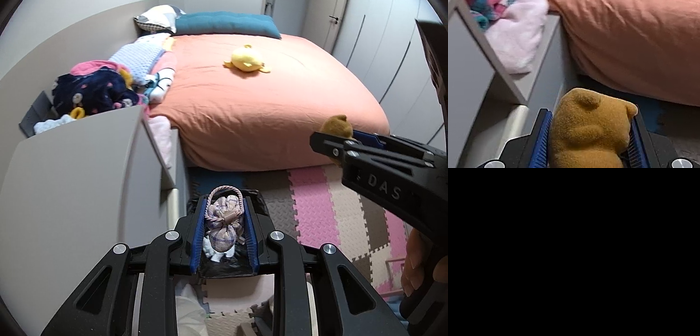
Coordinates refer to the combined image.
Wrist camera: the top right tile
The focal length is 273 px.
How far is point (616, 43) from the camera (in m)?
0.744
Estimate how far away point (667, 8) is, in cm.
67.1
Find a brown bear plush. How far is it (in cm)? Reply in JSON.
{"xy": [591, 149], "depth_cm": 9.3}
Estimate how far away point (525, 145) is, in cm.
9.3
